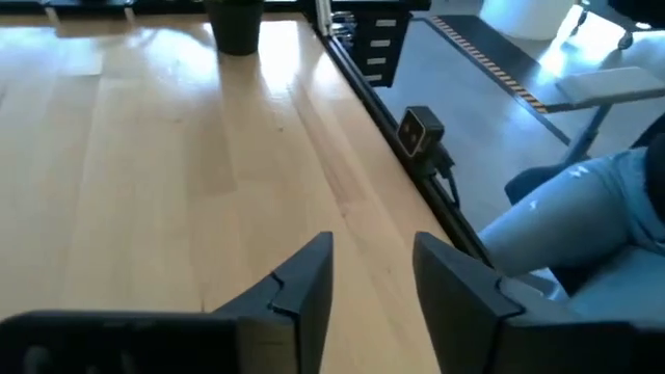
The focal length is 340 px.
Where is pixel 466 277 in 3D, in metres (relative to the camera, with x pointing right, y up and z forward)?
(0.028, -0.019, 0.072)

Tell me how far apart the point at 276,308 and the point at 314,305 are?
1.5cm

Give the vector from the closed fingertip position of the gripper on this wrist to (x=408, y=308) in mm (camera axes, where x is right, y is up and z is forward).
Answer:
(52, -81, 176)

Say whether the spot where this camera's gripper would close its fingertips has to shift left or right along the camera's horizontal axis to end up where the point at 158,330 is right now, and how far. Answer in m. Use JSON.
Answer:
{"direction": "left", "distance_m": 0.029}

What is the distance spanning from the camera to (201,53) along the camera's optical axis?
1.691 ft

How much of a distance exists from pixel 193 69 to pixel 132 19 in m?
0.188

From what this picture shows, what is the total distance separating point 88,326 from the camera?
35mm

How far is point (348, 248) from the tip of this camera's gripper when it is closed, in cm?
21.0

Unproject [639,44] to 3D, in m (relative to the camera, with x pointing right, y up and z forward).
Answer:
(2.839, 1.367, 3.111)

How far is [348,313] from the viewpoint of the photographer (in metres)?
0.275

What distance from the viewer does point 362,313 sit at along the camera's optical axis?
27.7 cm

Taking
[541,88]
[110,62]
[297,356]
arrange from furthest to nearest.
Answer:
[541,88] > [110,62] > [297,356]

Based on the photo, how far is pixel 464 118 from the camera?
193.8cm

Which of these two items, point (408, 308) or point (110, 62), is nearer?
point (408, 308)

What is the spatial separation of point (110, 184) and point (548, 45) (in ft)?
11.539

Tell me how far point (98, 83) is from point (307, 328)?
503 millimetres

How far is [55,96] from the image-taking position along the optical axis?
0.406m

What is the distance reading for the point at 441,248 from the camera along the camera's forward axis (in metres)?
0.089

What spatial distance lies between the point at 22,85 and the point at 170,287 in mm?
355

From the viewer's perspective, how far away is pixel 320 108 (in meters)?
0.460

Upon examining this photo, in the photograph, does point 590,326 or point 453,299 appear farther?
point 453,299

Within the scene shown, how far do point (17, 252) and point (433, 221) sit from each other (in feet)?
1.223

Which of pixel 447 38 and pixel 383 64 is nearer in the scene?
pixel 383 64

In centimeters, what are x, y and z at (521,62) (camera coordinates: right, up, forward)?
(142.7, 98.1, 256.1)

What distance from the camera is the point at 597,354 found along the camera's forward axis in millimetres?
38

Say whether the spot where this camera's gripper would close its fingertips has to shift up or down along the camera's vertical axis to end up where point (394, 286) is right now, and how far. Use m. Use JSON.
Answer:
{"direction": "down", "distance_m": 0.066}

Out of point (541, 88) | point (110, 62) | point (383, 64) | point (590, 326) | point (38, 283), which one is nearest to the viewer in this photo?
point (590, 326)
